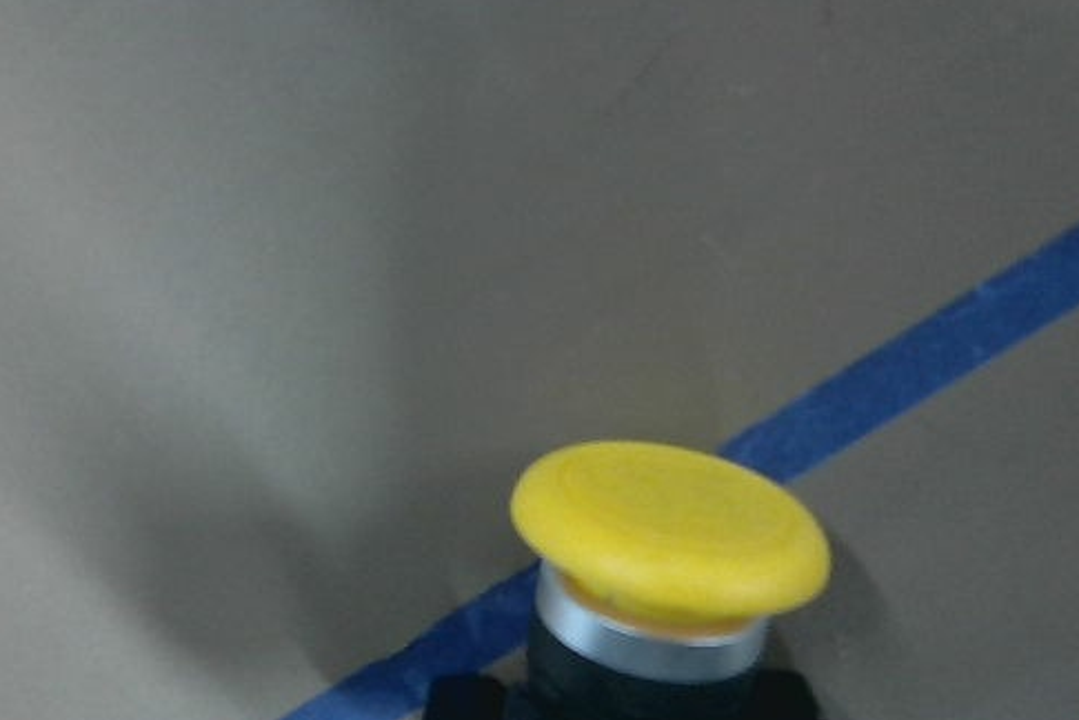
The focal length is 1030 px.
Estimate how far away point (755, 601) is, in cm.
12.3
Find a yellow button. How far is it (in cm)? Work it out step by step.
Pixel: (669, 534)
Edges: (512, 509), (830, 562)
Size in pixels = sqrt((830 - 512)^2 + (562 - 509)^2) = 322 px
True size ≈ 4.1 cm
Depth = focal length * true size / size in pixels = 1030 * 4.1 / 322 = 13.1 cm
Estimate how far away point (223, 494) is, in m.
0.148
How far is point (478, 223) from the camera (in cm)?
14.0
